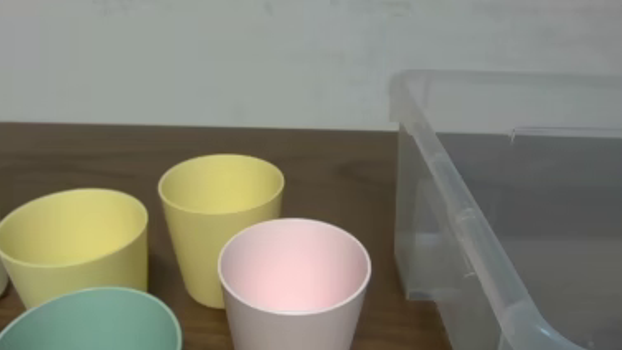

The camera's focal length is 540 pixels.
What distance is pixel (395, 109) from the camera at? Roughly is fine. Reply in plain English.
Pixel (395, 109) sits about 13 inches away.

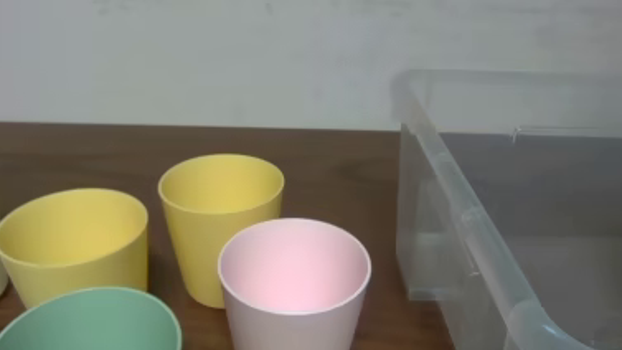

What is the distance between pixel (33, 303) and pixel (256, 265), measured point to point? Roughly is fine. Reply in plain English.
5 inches

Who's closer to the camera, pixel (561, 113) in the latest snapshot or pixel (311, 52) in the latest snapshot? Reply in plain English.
Pixel (561, 113) in the latest snapshot.

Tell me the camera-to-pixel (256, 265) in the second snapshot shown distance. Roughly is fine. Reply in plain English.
Looks like 12 inches.

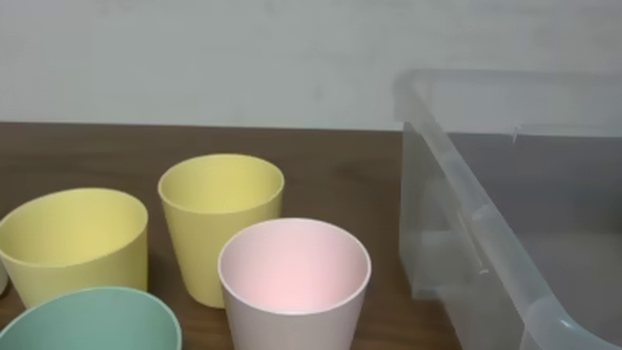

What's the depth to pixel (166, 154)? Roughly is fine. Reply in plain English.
It's roughly 21 inches from the lens.

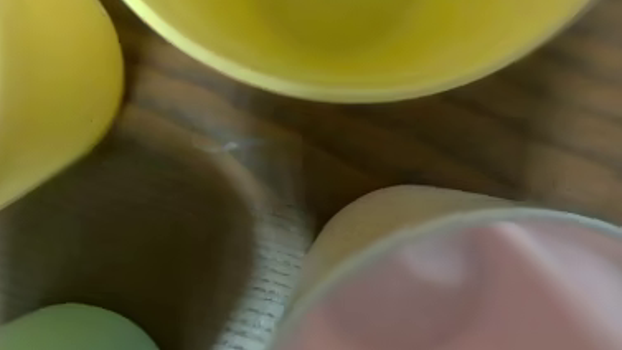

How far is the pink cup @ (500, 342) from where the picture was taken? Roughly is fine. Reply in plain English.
Maybe 6 inches.

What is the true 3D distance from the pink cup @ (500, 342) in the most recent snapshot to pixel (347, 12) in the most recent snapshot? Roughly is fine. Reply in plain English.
Close to 4 inches.

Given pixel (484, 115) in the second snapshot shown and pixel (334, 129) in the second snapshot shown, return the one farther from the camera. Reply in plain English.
Pixel (334, 129) in the second snapshot shown, I'd say.

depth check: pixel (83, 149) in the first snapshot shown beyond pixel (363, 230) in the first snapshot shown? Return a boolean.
true

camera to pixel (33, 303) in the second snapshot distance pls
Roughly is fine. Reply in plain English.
Estimated at 10 inches.

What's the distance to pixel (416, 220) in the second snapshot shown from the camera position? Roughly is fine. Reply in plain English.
Somewhere near 14 inches.

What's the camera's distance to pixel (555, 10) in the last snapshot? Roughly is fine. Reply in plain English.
3 inches from the camera.

